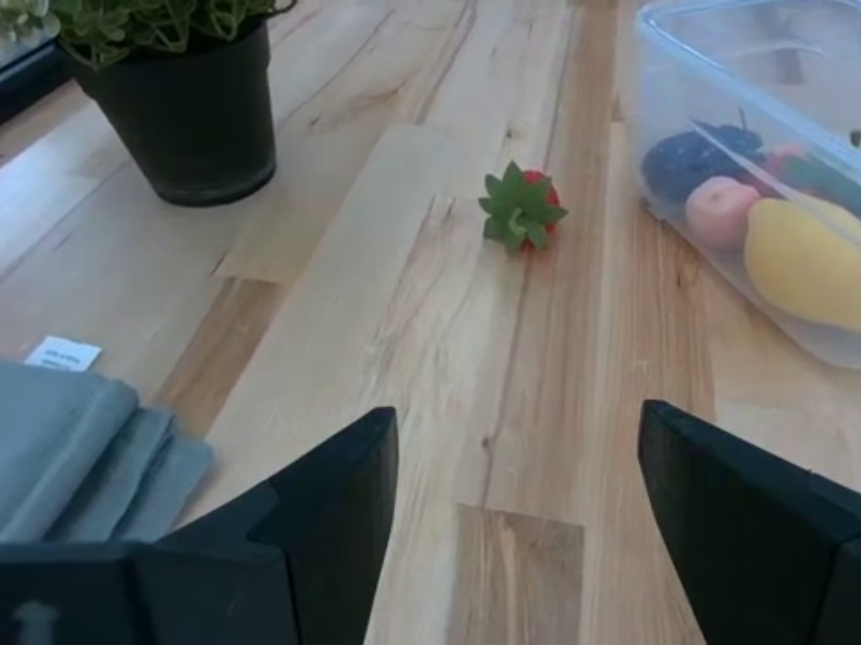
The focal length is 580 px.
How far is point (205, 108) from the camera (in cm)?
24.7
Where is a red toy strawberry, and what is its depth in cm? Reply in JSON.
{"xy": [521, 203], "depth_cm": 25.4}
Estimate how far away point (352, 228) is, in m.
0.281
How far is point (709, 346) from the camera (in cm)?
23.1
